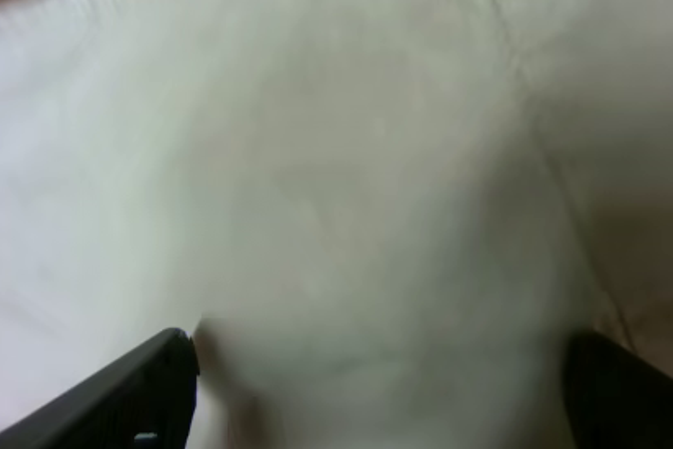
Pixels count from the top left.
how far to strafe and how far to raise or lower to aim at the cloth @ x=372, y=131
I need it in centimeters. 0.2 to the left, 3.0 up
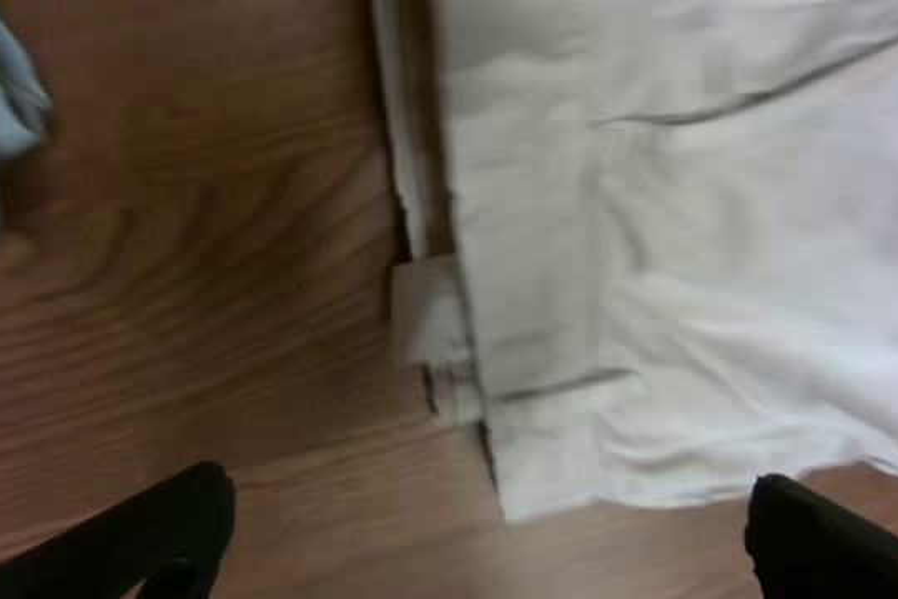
how far to strafe and how far to raise or lower to aim at the cloth @ x=2, y=94
I need it in centimeters. 15.1 to the left, 5.7 up
